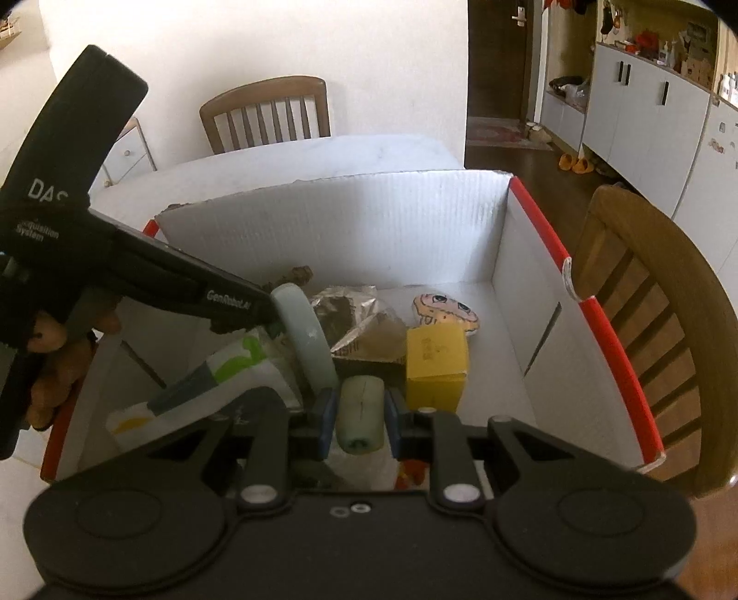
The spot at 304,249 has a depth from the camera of 26.9cm.
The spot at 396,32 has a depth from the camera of 88.2cm.
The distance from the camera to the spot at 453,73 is 100.5cm.
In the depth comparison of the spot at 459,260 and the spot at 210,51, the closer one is the spot at 459,260.
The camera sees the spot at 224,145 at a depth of 110.4cm.
